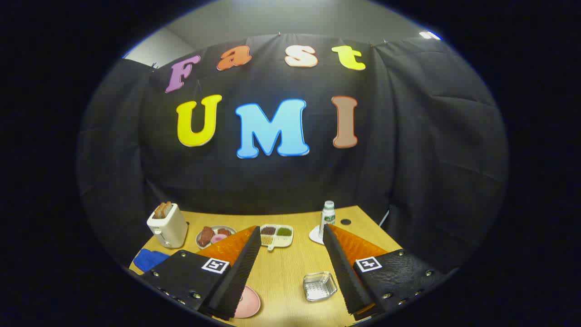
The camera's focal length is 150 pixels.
1. What's the straight distance from point (196, 106) over to the bench near (281, 277)?
About 90.3 centimetres
2. Which is more close to camera, the bench near (281, 277) or point (231, 66)?
The bench near (281, 277)
3. Please estimate how far point (223, 194) lies from point (388, 255).
About 76.2 centimetres
4. Estimate how far from the lens point (388, 255) is.
About 6.5 centimetres
5. Distance of point (345, 118) from the lens?
About 68.3 centimetres
6. What's the distance between point (265, 62) and point (345, 118)?
About 54.6 centimetres
